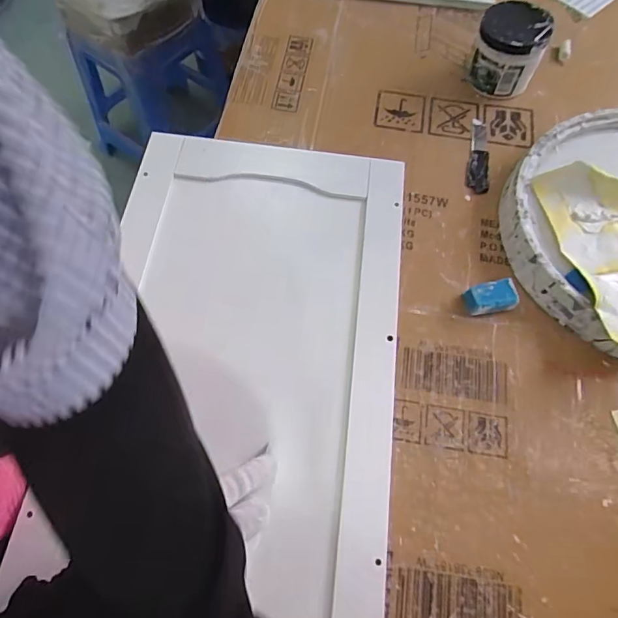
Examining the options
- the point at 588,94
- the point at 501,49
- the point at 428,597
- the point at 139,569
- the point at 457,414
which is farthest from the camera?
the point at 588,94

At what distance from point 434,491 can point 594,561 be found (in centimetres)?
13.5

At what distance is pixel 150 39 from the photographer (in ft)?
3.48

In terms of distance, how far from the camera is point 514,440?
423 mm

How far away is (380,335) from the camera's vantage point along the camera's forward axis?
451 mm

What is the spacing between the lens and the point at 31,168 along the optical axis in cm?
14.6

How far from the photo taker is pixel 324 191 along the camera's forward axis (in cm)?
52.0

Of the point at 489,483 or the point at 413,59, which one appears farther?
the point at 413,59

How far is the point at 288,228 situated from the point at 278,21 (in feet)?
1.03

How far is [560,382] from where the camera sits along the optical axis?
0.44 meters

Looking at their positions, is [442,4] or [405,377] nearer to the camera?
[405,377]

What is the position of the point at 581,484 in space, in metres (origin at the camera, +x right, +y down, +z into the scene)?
(0.236, 0.152, 0.406)

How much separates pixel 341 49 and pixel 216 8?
0.87 m

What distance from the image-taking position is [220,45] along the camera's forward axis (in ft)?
4.56

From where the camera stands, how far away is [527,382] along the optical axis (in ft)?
1.45

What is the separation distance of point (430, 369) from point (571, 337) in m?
0.14

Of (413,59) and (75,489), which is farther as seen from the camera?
(413,59)

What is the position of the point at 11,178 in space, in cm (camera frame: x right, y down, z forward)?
(-9.1, -4.0, 14.4)

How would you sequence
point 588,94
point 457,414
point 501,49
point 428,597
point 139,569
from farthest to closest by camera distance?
point 588,94
point 501,49
point 457,414
point 428,597
point 139,569

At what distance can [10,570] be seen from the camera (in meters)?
0.36

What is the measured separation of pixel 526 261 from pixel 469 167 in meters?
0.13

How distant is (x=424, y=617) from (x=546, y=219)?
387mm

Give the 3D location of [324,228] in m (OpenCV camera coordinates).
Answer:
(0.017, -0.088, 0.510)
